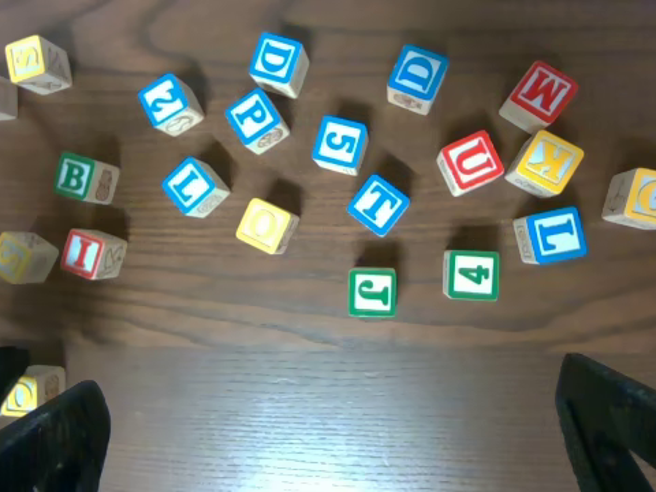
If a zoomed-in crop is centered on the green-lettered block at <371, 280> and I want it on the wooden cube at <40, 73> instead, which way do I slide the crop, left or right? left
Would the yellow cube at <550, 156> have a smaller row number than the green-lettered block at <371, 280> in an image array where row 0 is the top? yes
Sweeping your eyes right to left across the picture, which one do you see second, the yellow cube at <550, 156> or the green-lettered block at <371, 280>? the green-lettered block
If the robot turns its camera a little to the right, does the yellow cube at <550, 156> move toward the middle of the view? yes
